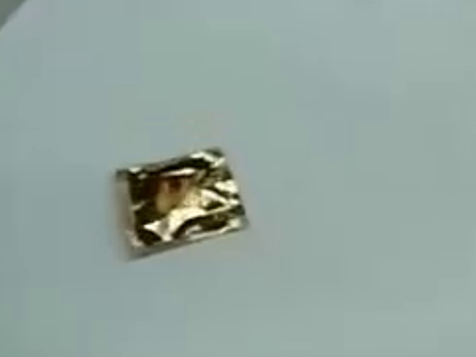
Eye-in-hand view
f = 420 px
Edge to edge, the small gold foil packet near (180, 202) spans 6.2 cm.
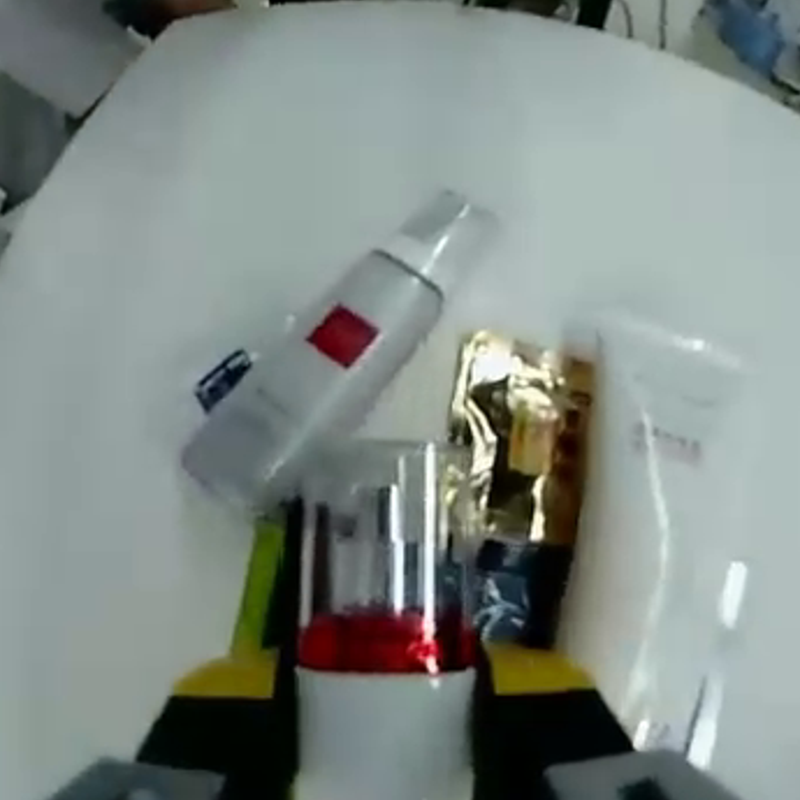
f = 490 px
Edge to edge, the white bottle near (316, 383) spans 2.9 cm.
